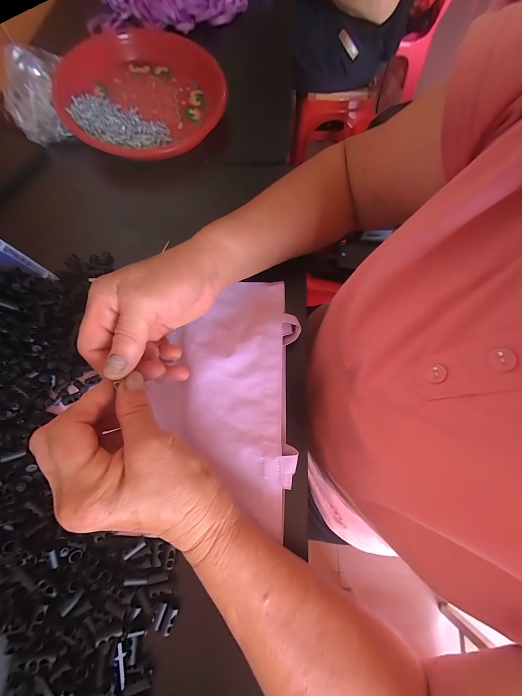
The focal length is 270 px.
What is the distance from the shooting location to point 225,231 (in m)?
0.233

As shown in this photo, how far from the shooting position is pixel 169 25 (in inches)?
19.05

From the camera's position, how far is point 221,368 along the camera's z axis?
10.48 inches

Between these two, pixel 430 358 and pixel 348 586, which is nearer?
pixel 430 358

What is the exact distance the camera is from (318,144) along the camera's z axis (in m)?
1.310

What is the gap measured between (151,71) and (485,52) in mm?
474

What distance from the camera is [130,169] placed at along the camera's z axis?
377 mm

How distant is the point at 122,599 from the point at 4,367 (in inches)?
8.89

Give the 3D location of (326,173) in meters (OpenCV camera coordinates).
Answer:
(0.067, -0.179, 0.275)

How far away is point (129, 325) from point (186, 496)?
12.3 cm

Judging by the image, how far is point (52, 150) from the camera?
412 mm

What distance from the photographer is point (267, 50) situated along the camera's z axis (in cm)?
60.1

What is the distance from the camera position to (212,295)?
24.4cm

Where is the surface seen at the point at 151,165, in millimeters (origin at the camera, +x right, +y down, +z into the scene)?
(-154, -257, 377)

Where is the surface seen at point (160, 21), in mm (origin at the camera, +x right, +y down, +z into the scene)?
(-178, -579, 476)

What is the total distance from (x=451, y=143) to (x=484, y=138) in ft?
0.058

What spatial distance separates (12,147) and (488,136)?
1.873 feet

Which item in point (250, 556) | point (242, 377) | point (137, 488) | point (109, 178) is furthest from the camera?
point (109, 178)

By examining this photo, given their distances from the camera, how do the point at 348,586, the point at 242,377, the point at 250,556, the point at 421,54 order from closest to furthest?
the point at 250,556 < the point at 242,377 < the point at 348,586 < the point at 421,54

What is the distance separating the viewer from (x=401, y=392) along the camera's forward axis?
0.663 ft

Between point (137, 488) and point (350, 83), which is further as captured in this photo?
point (350, 83)

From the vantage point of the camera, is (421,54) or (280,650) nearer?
(280,650)

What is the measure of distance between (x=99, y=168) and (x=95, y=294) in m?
0.295
